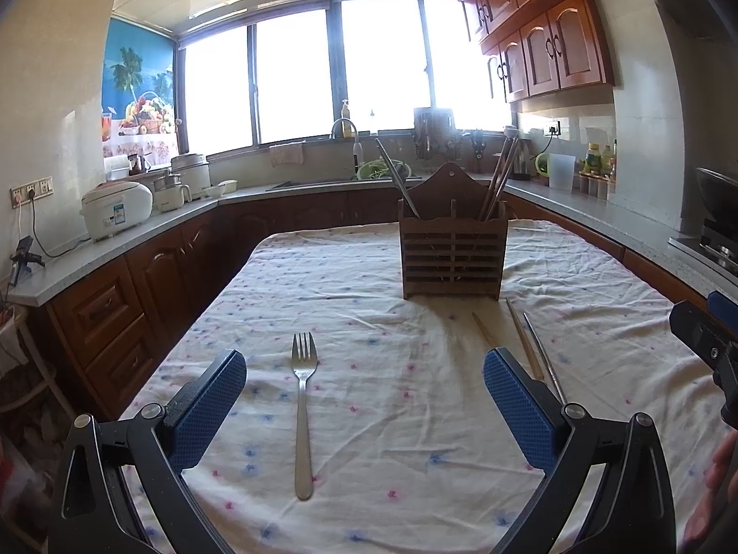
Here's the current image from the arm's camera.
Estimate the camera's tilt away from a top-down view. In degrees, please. 65
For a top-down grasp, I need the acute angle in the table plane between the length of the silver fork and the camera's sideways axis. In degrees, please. 84
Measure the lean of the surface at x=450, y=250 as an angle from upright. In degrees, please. 4
